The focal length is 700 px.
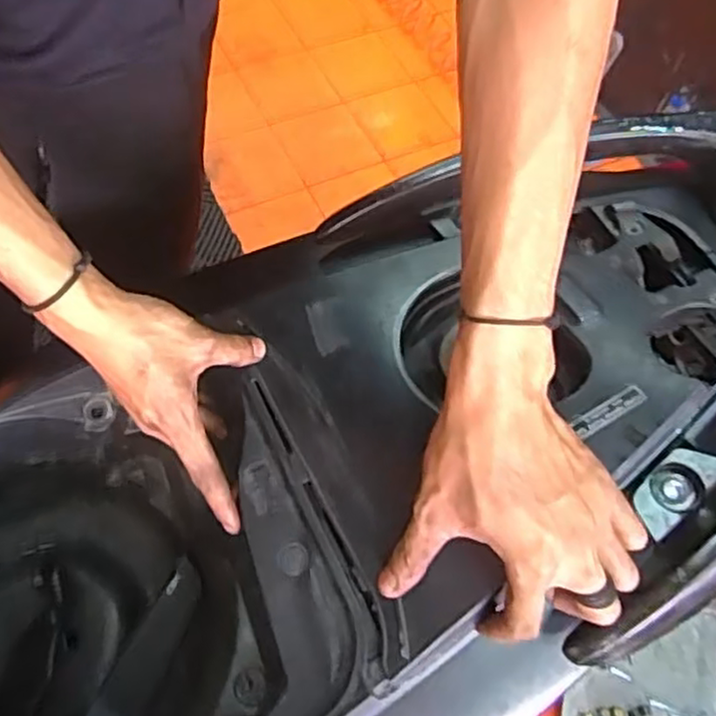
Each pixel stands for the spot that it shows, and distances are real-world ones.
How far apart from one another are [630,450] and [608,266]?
127 millimetres

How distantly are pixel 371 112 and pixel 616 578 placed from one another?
1.378 meters

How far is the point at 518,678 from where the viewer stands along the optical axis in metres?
0.460

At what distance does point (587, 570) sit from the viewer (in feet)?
1.292

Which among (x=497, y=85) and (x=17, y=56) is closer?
(x=497, y=85)

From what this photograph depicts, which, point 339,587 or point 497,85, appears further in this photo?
point 339,587

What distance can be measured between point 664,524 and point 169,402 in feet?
1.011

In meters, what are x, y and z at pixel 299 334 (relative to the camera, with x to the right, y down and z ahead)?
(-0.045, -0.020, 0.490)

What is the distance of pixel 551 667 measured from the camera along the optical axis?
45.8cm

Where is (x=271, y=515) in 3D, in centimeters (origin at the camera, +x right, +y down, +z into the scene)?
(-6.1, 10.0, 47.2)

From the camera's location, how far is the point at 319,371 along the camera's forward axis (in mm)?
481

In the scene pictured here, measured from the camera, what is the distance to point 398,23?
168.7 centimetres

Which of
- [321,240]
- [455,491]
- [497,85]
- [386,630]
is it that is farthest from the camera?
[321,240]

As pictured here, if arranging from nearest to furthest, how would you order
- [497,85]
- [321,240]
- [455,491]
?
1. [497,85]
2. [455,491]
3. [321,240]

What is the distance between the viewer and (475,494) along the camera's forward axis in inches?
15.02

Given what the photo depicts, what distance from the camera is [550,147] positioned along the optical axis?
337mm

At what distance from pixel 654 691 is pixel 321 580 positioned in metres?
0.898

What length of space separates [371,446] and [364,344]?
0.230 ft

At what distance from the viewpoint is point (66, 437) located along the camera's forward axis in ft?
1.852

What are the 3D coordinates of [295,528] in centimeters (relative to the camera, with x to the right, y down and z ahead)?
(-4.5, 10.7, 46.9)

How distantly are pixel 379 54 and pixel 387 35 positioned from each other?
60 mm

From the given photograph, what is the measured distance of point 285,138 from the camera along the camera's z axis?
59.29 inches

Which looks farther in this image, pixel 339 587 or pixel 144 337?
pixel 339 587
